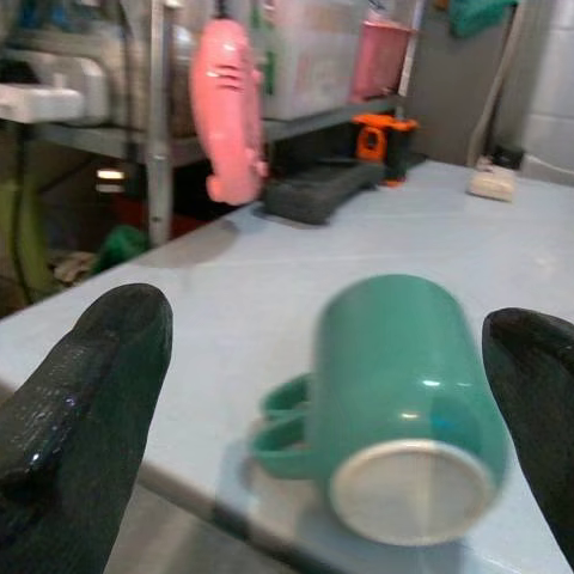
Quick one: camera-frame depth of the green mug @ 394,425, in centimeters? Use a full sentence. The range from the camera to the green mug @ 394,425 is 16.2 centimeters.
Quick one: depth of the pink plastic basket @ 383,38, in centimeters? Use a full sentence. The range from the camera to the pink plastic basket @ 383,38 is 80.3 centimeters.
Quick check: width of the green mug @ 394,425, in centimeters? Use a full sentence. The width of the green mug @ 394,425 is 8.7 centimeters.
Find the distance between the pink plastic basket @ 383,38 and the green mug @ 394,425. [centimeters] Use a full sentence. The segment joining the pink plastic basket @ 383,38 and the green mug @ 394,425 has a length of 79.3 centimeters.
